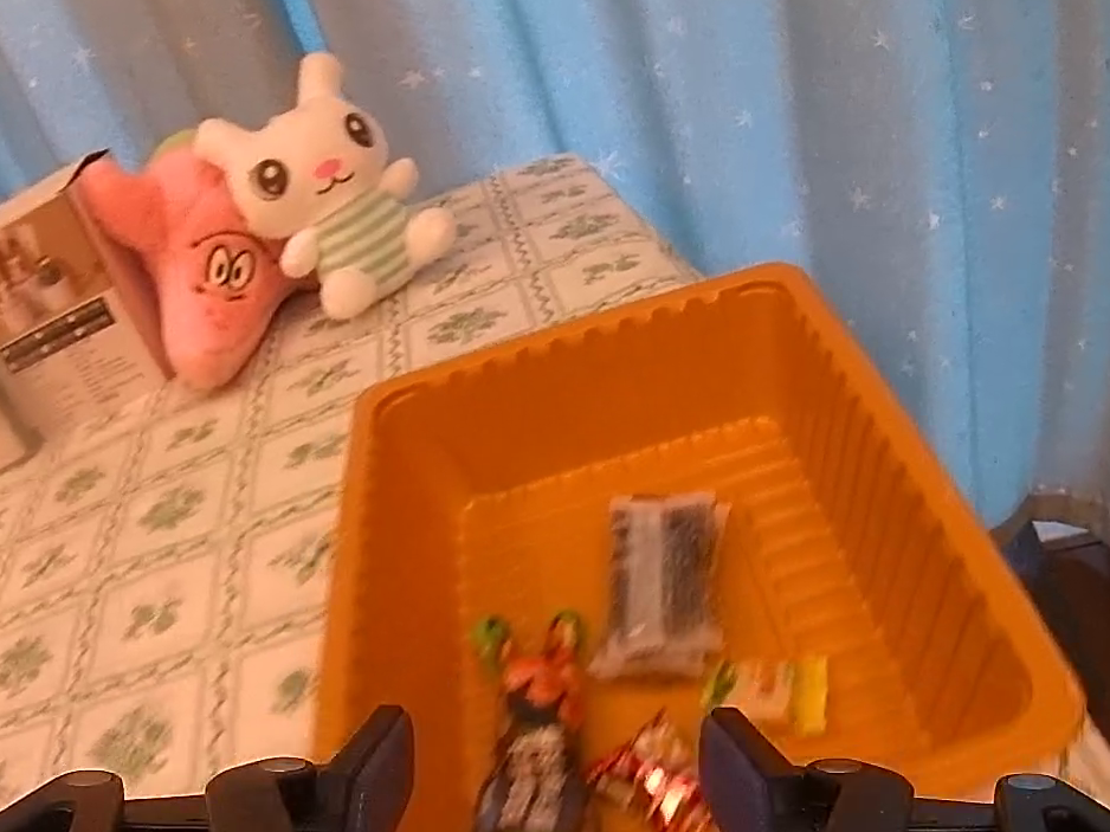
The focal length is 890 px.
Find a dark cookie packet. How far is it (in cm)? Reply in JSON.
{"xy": [663, 573], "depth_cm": 33.3}
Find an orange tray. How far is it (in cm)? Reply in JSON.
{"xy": [560, 342], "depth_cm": 40.3}
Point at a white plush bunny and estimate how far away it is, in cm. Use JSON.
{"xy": [323, 194], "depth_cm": 58.3}
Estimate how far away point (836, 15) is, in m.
0.697
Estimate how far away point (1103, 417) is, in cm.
103.1
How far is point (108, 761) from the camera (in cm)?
37.4
